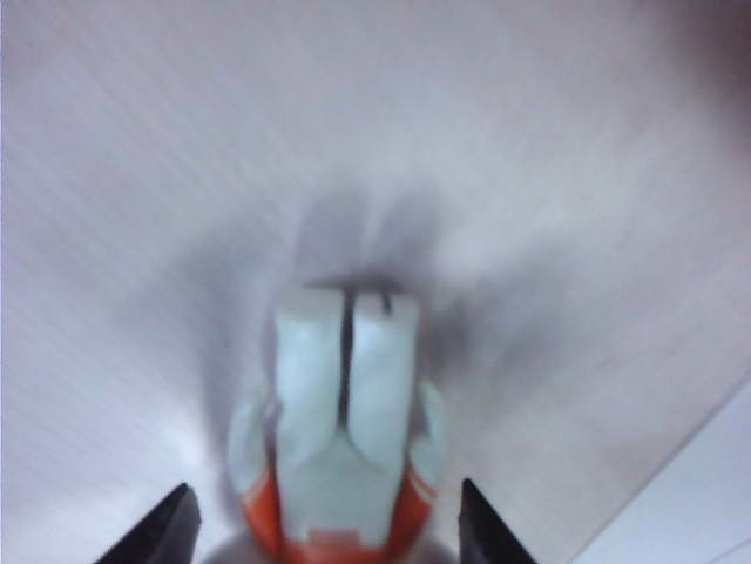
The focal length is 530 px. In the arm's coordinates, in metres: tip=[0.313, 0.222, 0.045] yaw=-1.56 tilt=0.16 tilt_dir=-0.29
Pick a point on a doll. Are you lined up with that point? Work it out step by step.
Doll: pixel (346, 400)
Where the gripper would land: (332, 488)
Error right in the picture ≈ 0.003 m
Error up in the picture ≈ 0.016 m
Picture right, in the arm's axes = (cos(yaw), sin(yaw)) = (cos(-1.56), sin(-1.56)) = (0.011, -1.000)
Picture up, in the arm's axes = (-sin(yaw), cos(yaw)) = (1.000, 0.011)
Move = error right × picture right + error up × picture up = 0.003 × (0.011, -1.000) + 0.016 × (1.000, 0.011) = (0.016, -0.003) m
Goal = tip + move = (0.313, 0.222) + (0.016, -0.003) = (0.329, 0.219) m
Length of the move = √(0.016² + (-0.003)²) = 0.016 m
Lined up (within 0.02 m)? 0.016 < 0.02, so yes
